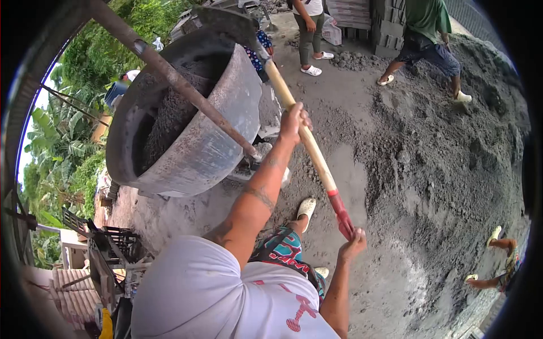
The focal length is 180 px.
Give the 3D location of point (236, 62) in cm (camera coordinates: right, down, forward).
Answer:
(-16.7, -57.7, 74.4)

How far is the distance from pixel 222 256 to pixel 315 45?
240.2cm

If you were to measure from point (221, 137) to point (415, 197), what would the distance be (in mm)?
1651

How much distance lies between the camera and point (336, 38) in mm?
1820

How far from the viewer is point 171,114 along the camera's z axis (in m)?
0.80

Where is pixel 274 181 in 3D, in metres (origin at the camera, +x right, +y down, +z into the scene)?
(0.012, 0.014, 0.442)

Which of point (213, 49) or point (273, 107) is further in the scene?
point (213, 49)

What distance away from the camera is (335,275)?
45.8 centimetres

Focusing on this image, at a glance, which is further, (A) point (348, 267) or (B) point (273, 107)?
(B) point (273, 107)

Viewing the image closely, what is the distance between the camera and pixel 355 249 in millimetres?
445

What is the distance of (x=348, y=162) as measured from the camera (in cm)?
147.7

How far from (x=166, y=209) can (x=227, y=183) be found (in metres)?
1.03

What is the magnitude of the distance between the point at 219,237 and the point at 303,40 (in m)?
1.90

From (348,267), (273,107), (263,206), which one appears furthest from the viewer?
(273,107)

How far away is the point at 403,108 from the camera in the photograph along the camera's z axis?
4.421ft

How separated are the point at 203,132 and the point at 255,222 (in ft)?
1.76

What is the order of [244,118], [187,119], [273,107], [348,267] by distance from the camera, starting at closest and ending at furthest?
1. [348,267]
2. [187,119]
3. [244,118]
4. [273,107]

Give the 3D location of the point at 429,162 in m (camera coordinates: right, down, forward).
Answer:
(1.387, -0.111, 1.037)

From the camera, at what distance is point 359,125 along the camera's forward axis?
153.4 centimetres

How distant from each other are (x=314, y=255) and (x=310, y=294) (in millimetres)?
1123

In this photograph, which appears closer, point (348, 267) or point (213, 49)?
point (348, 267)

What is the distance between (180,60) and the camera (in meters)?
1.38

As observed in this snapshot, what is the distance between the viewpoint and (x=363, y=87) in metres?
1.64
